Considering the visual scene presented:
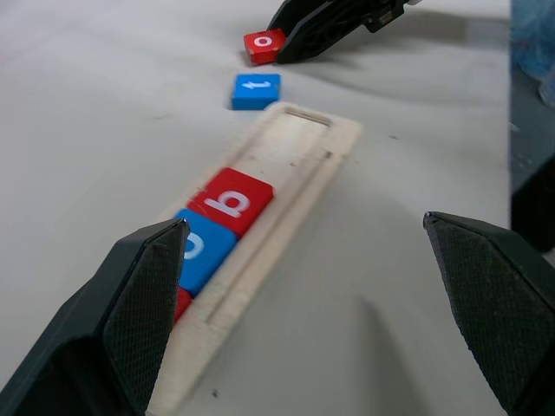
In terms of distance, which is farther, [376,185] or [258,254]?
[376,185]

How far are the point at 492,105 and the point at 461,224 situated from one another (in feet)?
0.564

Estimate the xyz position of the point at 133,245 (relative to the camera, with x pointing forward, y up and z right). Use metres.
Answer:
(0.076, -0.008, -0.032)

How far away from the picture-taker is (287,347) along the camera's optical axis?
0.120 m

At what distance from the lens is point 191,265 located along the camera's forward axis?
133 millimetres

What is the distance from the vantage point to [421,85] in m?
0.228

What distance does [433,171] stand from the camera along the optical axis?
0.175 metres

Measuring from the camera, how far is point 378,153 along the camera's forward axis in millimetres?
185

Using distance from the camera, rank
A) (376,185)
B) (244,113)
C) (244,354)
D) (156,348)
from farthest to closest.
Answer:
1. (244,113)
2. (376,185)
3. (244,354)
4. (156,348)

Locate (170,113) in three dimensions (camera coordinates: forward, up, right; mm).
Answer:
(219, 62, -69)

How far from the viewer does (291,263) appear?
14.2 cm

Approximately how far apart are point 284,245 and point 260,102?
10.9 centimetres

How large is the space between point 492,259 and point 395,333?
6.1 cm

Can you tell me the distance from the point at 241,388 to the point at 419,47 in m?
0.268

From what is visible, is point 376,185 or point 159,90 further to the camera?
point 159,90

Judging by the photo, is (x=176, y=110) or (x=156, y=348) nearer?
(x=156, y=348)

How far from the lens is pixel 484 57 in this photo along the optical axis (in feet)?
0.823

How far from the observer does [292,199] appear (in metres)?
0.162

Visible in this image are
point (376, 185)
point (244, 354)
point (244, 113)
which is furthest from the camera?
point (244, 113)

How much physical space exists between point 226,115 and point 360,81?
0.312 ft

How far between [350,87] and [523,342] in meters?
0.198

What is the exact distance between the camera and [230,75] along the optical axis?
24.6cm

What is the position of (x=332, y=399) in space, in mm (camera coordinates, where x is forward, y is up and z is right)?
(108, -61, 17)
